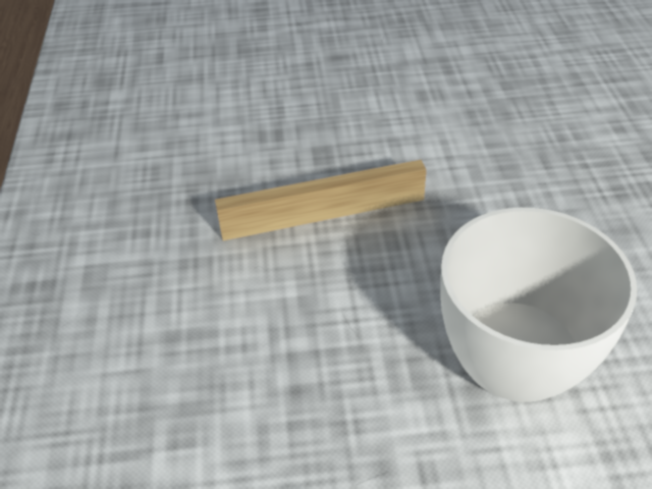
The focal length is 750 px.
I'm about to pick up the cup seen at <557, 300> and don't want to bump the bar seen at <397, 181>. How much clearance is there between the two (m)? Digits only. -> 0.082
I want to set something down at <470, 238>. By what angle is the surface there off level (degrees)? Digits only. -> 88
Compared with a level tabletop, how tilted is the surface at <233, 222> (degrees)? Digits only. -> 90
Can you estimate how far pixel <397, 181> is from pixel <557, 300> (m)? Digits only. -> 0.117
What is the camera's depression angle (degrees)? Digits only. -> 46
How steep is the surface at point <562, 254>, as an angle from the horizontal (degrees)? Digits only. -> 82
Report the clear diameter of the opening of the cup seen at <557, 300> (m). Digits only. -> 0.080
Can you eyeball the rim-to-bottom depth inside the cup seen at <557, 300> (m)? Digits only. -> 0.056
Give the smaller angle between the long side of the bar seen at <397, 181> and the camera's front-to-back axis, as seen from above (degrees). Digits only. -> 77
